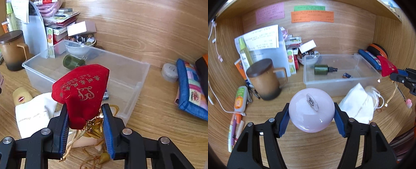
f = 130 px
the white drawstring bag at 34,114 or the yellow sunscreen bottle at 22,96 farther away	the yellow sunscreen bottle
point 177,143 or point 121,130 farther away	point 177,143
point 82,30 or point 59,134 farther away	point 82,30
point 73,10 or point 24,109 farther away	point 73,10
